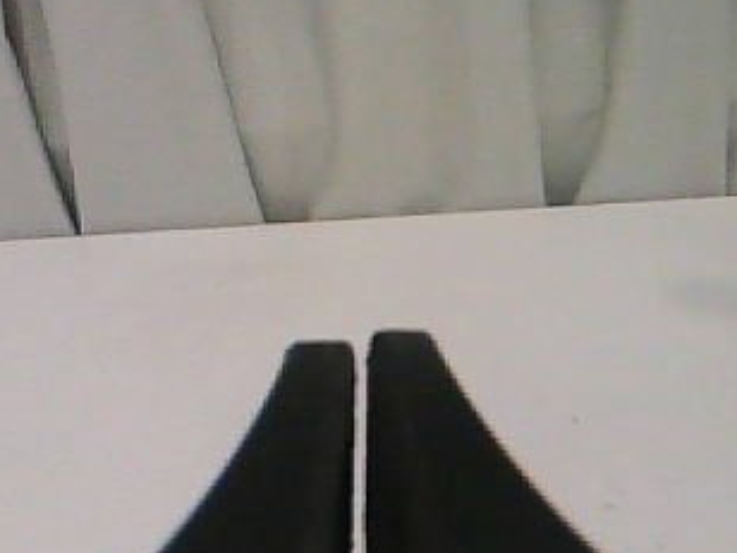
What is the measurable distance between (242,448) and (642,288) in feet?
1.771

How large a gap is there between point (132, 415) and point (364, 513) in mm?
470

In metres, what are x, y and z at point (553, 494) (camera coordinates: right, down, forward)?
(0.076, 0.088, 0.492)

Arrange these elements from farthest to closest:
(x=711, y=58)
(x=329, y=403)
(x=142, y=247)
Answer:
(x=142, y=247)
(x=711, y=58)
(x=329, y=403)

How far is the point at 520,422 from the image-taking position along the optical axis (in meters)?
0.536

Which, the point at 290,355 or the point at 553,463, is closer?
the point at 290,355

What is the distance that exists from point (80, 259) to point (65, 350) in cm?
9.7

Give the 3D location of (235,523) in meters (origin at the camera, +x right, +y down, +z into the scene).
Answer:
(-0.009, 0.017, 0.084)

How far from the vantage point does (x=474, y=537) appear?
8.0cm

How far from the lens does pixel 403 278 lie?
0.647 metres

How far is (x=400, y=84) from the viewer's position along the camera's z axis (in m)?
0.673

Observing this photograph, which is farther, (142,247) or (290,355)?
(142,247)

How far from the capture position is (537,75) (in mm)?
669

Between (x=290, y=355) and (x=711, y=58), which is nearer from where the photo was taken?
(x=290, y=355)

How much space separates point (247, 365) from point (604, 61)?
10.39 inches

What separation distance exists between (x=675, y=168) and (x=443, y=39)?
15.8 cm

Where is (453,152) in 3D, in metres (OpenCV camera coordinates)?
(0.051, -0.074, 0.698)

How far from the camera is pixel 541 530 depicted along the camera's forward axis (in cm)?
8.1

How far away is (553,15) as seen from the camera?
0.647 m

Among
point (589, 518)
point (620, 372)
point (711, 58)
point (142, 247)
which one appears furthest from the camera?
point (142, 247)

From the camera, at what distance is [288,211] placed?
734 mm

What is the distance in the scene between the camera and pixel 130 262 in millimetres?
696

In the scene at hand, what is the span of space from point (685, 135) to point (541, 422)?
228 millimetres
